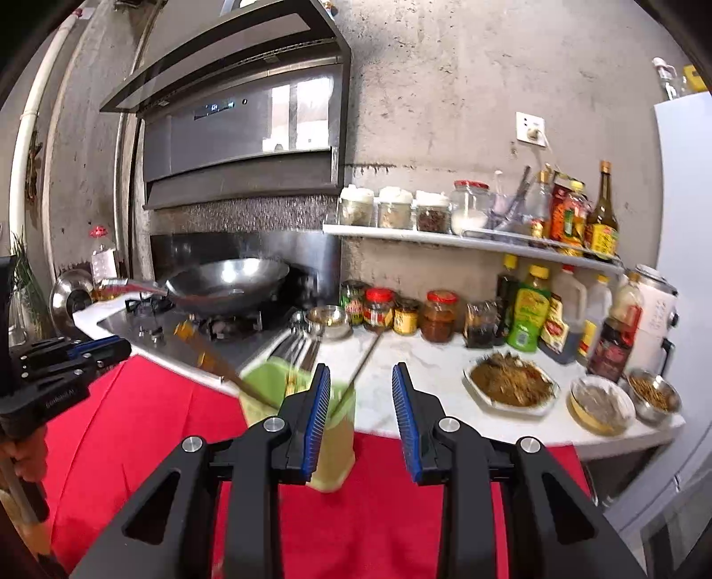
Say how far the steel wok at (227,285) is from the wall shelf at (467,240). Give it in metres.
0.700 m
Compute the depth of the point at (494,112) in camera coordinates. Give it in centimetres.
54.0 cm
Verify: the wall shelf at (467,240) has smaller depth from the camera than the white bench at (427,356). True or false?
true
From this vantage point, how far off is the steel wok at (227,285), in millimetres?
795 mm
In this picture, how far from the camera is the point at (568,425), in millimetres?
386 mm
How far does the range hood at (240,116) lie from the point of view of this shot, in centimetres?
64.3 cm
